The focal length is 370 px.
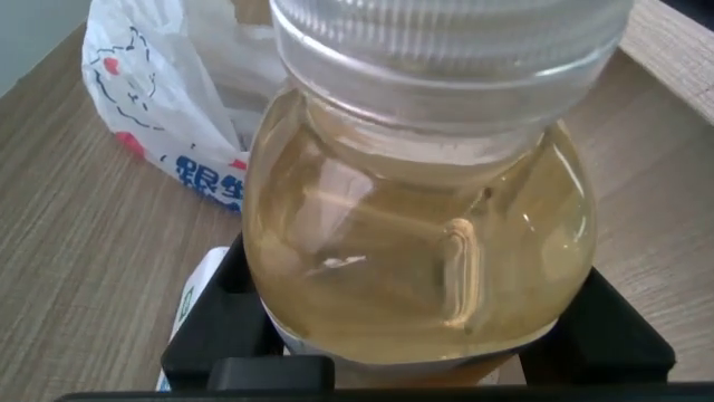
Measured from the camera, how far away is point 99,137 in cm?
26.7

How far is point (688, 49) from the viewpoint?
17.4 cm

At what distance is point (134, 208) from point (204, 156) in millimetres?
63

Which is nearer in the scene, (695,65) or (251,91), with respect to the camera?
(695,65)

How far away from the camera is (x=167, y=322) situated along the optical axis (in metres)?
0.21

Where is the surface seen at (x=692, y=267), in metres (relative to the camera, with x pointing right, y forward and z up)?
(0.252, 0.272, -0.052)

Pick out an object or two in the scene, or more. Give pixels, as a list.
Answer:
- bottle (413, 235)

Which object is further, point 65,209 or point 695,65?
point 65,209

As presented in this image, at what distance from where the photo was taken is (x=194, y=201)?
0.28 m

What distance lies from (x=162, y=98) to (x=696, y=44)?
29.0cm

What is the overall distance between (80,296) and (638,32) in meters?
0.34

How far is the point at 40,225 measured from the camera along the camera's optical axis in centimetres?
21.1

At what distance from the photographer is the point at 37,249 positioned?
0.20m

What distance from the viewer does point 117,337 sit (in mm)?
197

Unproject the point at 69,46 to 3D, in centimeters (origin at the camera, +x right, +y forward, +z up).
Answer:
(-24.5, 30.7, 13.0)

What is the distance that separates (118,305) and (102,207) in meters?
0.07

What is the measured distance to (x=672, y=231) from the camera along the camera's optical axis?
0.29m

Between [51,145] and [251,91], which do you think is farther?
[251,91]
